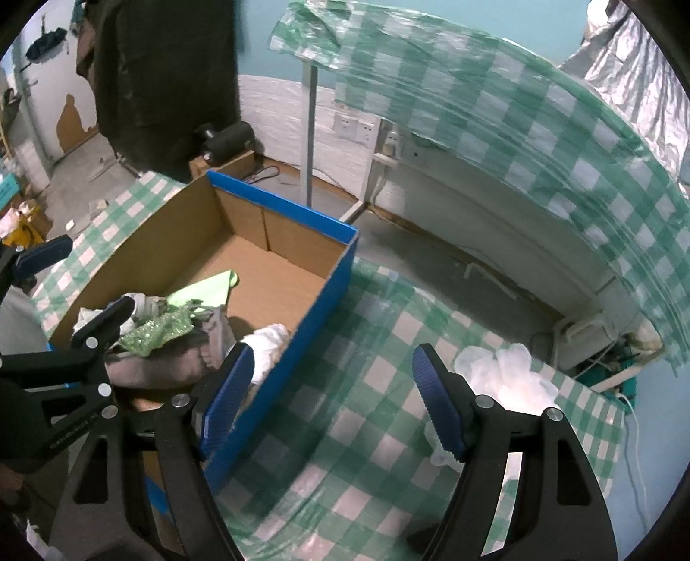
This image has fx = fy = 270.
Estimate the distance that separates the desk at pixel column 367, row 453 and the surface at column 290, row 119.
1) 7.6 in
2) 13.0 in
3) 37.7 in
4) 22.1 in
3) 37.7 in
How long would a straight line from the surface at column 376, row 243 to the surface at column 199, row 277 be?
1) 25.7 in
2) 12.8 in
1) 25.7 in
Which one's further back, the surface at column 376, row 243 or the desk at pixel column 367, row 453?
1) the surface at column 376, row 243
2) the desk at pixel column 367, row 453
1) the surface at column 376, row 243
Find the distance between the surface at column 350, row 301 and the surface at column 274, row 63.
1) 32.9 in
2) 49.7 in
1) 32.9 in
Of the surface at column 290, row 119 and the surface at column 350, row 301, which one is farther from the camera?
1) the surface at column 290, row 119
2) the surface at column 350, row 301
1) the surface at column 290, row 119
